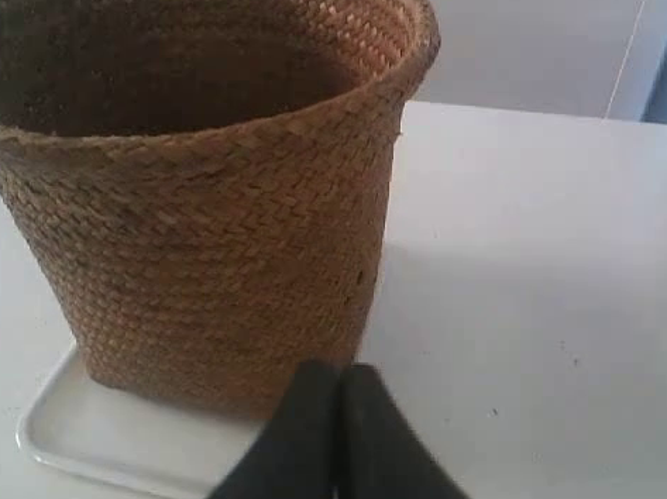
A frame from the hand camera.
what depth is the spot at pixel (653,11) at
Report lengths in cm.
100.5 centimetres.
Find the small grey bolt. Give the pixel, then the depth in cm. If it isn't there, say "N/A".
N/A
